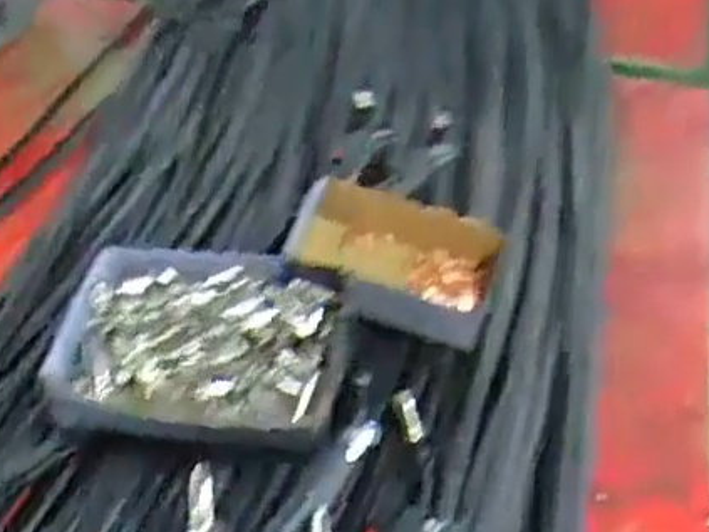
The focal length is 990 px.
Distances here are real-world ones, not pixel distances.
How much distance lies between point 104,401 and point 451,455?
30.7cm

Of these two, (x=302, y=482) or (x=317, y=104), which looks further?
(x=317, y=104)

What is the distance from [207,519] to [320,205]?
1.263 feet

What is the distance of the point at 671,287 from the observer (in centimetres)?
125.0

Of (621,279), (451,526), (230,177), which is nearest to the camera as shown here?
(451,526)

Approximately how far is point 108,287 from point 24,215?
0.226 metres

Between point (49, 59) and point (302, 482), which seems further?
point (49, 59)

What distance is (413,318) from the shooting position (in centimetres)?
94.7

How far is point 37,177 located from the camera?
3.777ft

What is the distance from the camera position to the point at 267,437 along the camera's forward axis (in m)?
0.816

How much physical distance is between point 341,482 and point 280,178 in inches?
36.84

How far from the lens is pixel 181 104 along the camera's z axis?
1.430 m

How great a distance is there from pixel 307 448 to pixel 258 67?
0.802 metres

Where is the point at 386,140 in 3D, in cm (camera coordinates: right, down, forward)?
(3.7, -14.7, 115.2)

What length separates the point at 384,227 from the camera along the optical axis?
1.035m

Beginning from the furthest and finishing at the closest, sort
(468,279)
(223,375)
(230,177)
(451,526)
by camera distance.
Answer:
(230,177)
(468,279)
(223,375)
(451,526)

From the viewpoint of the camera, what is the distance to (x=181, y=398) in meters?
0.861

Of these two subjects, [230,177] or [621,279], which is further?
[230,177]

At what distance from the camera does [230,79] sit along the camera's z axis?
1.475 m

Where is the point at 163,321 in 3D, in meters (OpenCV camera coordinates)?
(-0.175, 0.050, 0.905)

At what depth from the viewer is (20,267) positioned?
107.4 cm

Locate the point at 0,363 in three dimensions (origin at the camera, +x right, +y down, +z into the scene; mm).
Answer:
(-335, 92, 932)

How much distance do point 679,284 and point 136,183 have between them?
2.262ft
